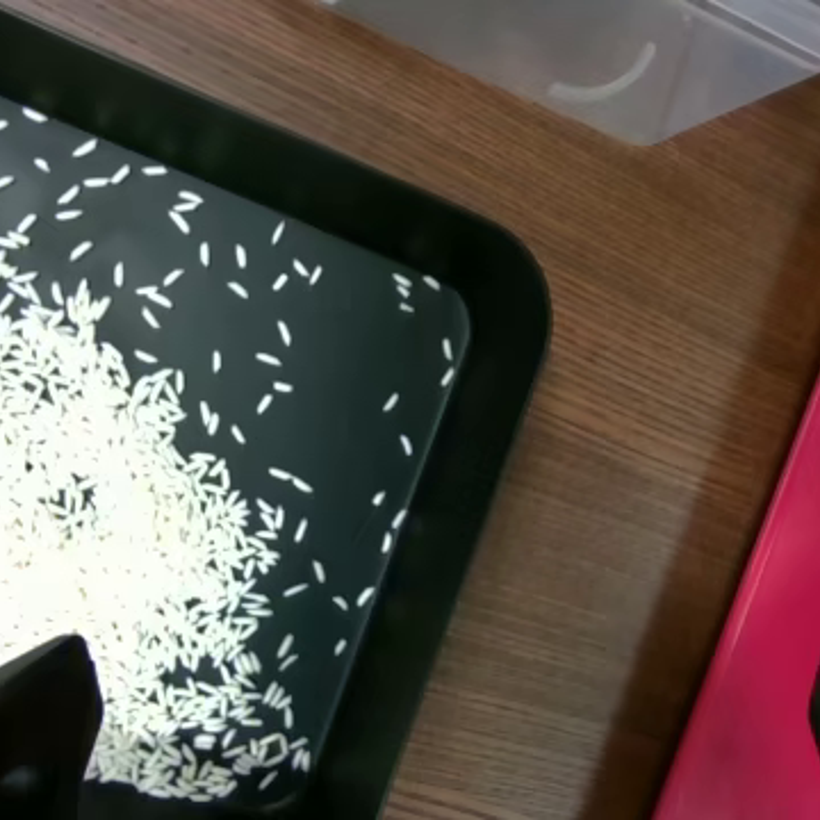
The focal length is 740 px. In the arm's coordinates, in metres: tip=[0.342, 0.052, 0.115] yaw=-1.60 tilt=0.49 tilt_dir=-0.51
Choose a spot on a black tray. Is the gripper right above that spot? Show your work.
Black tray: pixel (7, 55)
Where the gripper would land: (355, 515)
Error right in the image ≈ -0.084 m
Error up in the image ≈ 0.114 m
Image right, in the arm's axes = (cos(yaw), sin(yaw)) = (cos(-1.60), sin(-1.60)) = (-0.029, -1.000)
Image up, in the arm's axes = (-sin(yaw), cos(yaw)) = (1.000, -0.029)
Move = error right × image right + error up × image up = -0.084 × (-0.029, -1.000) + 0.114 × (1.000, -0.029) = (0.116, 0.081) m
Target = tip + move = (0.342, 0.052) + (0.116, 0.081) = (0.458, 0.133) m
Distance to move = √(0.116² + 0.081²) = 0.141 m
Lined up (within 0.02 m)? 0.141 ≥ 0.02, so no
